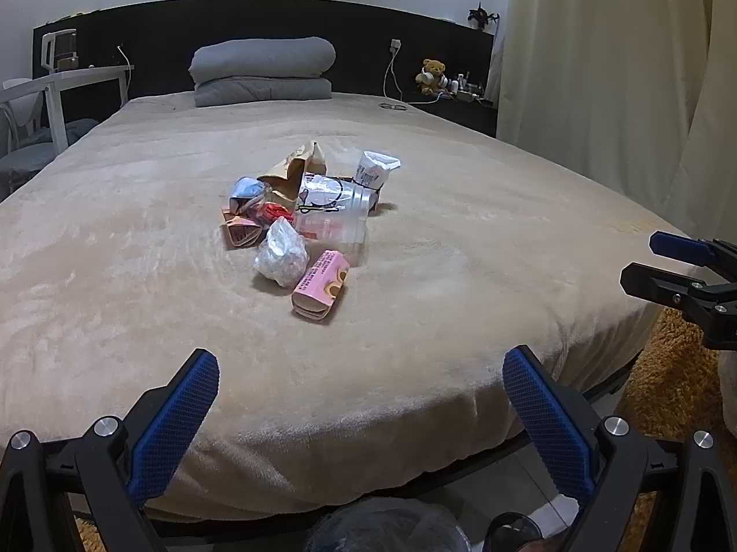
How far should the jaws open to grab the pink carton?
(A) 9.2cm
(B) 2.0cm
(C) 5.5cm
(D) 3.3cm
D
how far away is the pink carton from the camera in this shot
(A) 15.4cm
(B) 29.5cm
B
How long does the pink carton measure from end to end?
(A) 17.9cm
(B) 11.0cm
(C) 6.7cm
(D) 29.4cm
C
